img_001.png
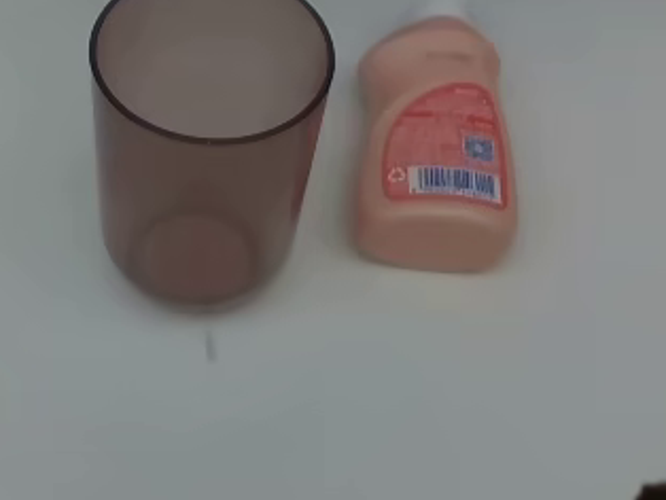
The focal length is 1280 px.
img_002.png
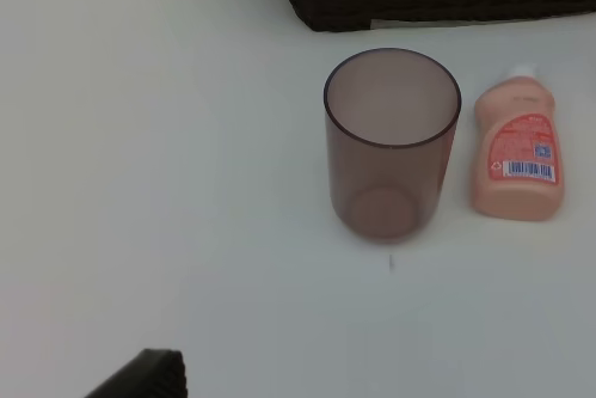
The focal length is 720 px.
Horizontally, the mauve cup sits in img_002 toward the right.
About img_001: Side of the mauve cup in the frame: left.
